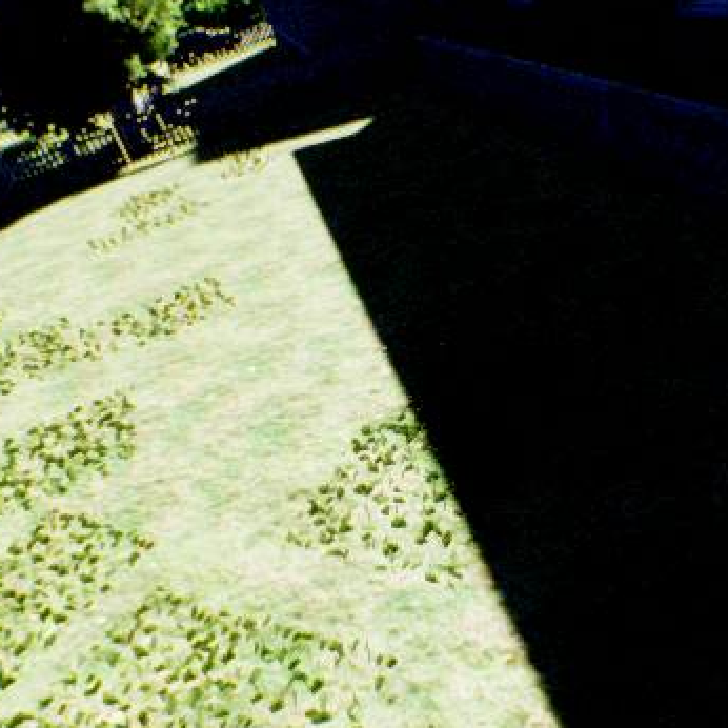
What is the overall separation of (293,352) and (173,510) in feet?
8.06

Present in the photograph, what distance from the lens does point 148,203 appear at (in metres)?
15.9

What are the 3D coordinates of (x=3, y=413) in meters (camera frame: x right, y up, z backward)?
(-4.57, -0.66, -8.86)

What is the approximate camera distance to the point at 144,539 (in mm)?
5763

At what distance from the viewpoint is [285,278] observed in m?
9.78

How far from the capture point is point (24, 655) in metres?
5.03

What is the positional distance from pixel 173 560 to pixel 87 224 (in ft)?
41.6

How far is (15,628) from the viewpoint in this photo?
541 cm

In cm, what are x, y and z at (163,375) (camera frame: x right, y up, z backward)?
(-243, -16, -837)

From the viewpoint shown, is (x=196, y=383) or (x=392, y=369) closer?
(x=392, y=369)

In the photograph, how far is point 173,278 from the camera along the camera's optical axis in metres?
11.2

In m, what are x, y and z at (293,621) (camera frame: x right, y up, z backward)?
(-0.48, -1.78, -4.57)

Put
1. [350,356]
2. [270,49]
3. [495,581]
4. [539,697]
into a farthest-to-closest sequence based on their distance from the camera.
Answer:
[270,49], [350,356], [495,581], [539,697]

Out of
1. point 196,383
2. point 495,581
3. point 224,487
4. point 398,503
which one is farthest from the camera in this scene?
point 196,383

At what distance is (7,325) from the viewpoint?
11.8 metres

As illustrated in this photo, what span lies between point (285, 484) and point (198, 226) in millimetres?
8673

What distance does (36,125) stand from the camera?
2405cm

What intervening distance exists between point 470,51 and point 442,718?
1361 centimetres

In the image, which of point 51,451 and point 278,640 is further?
point 51,451

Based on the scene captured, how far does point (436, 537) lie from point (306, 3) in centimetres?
1967

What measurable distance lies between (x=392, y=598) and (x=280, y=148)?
14.3m

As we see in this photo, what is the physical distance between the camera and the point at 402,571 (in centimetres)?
463

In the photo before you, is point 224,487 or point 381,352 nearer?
point 224,487
